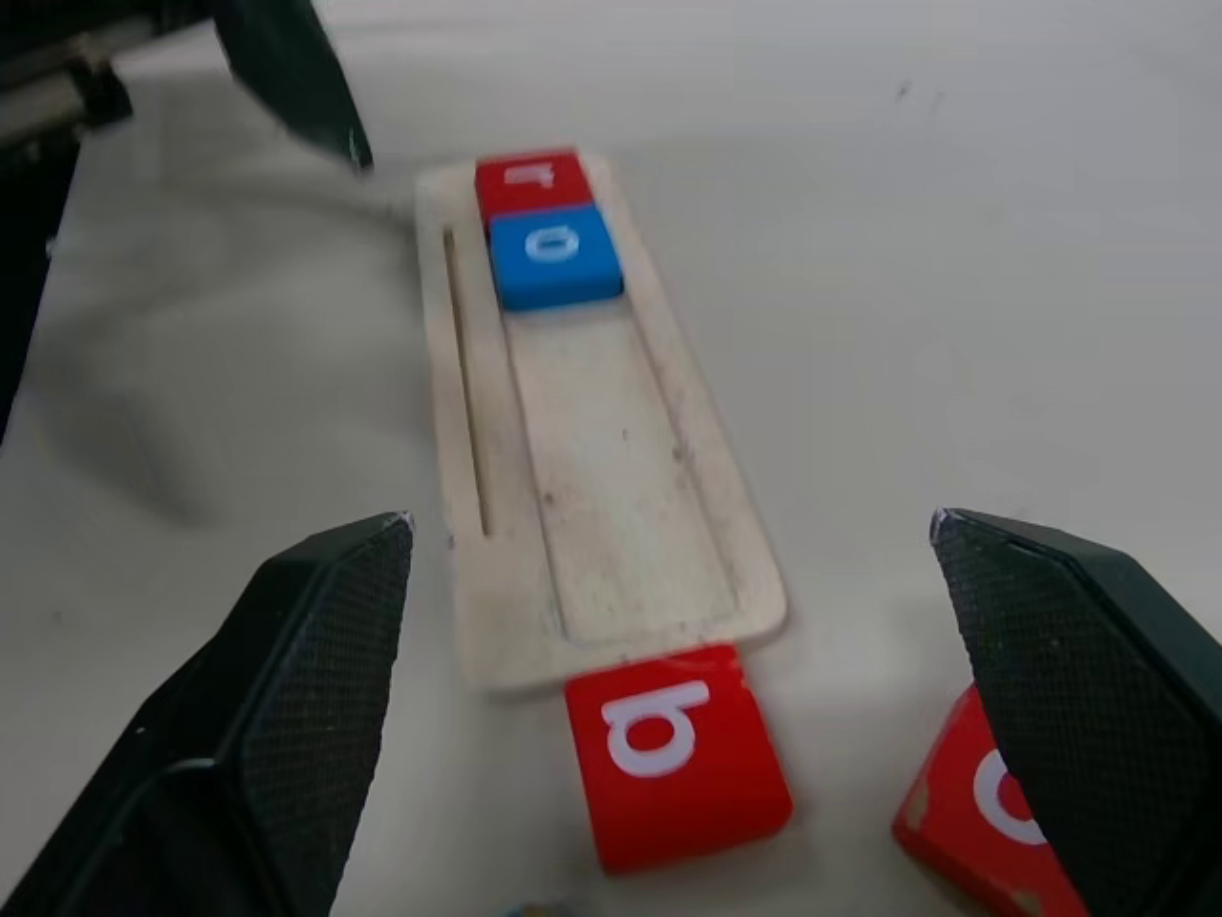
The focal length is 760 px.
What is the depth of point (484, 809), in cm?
11.5
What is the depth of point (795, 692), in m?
0.12
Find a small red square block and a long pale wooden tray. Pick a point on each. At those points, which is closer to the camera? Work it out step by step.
Small red square block: at (680, 768), depth ≈ 11.4 cm
Long pale wooden tray: at (608, 543), depth ≈ 14.3 cm
Depths: 11.4 < 14.3
Closer to the camera: small red square block
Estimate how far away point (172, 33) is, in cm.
15.9
